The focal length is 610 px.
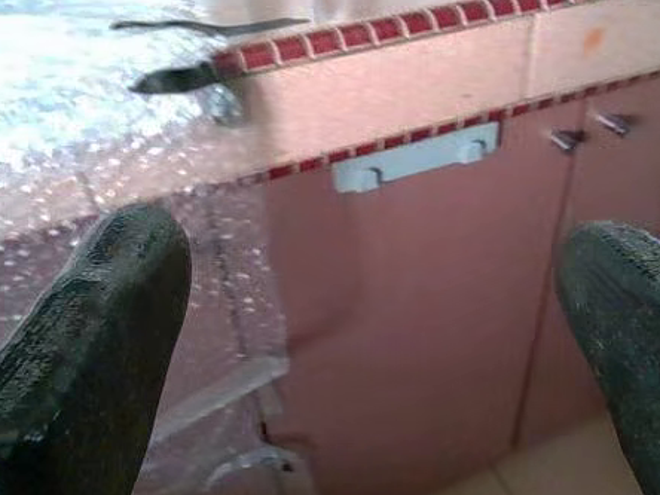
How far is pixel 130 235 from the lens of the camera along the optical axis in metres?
0.09

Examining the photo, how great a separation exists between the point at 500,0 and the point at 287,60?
146mm

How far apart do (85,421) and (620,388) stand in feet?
0.23

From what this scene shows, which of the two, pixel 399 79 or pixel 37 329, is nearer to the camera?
pixel 37 329

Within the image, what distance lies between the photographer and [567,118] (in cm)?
51.8

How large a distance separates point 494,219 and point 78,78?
0.39 meters

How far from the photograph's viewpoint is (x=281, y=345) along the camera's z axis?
0.46 m

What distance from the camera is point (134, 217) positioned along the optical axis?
0.10 meters

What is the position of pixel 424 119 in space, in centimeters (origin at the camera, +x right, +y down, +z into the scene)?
(6.3, -8.5, 39.5)

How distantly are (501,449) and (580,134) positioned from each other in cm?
53.8

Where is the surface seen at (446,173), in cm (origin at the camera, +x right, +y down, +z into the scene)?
(9.8, -6.3, 50.3)

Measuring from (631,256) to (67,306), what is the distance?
74mm

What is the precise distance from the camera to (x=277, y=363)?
47.2 cm

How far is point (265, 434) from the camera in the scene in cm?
64.4

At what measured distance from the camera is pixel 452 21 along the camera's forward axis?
0.36m

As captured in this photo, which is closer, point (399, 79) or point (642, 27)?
point (399, 79)

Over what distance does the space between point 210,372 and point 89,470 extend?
401 mm

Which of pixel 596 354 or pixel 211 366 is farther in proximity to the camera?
pixel 211 366

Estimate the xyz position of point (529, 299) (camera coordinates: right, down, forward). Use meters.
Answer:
(0.224, 0.057, 0.674)

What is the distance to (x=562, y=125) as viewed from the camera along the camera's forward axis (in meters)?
0.52

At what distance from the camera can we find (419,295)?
59.3 centimetres

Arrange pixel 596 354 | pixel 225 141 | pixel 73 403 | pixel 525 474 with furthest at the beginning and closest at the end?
pixel 525 474, pixel 225 141, pixel 596 354, pixel 73 403

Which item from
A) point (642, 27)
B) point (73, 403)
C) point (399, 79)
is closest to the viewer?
point (73, 403)
